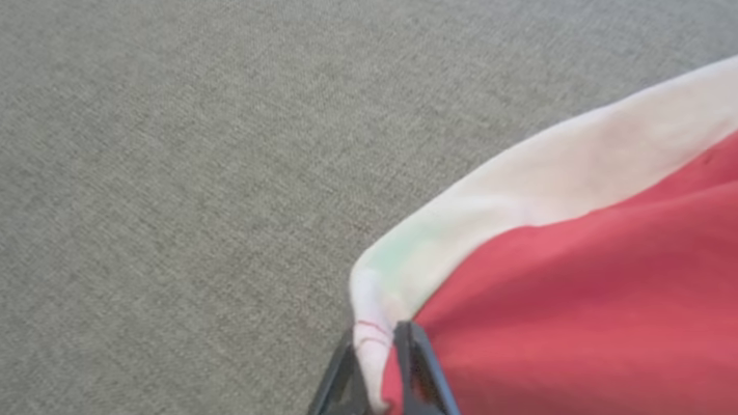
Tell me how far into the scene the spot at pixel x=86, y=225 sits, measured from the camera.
5.0 in.
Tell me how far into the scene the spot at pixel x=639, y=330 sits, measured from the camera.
3.5 in.
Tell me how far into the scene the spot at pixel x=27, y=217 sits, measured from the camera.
5.2 in.
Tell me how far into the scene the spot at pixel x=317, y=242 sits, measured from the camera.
4.6 in.
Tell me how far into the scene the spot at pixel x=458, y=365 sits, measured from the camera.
3.6 in.
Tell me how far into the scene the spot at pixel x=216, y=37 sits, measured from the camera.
6.7 in.
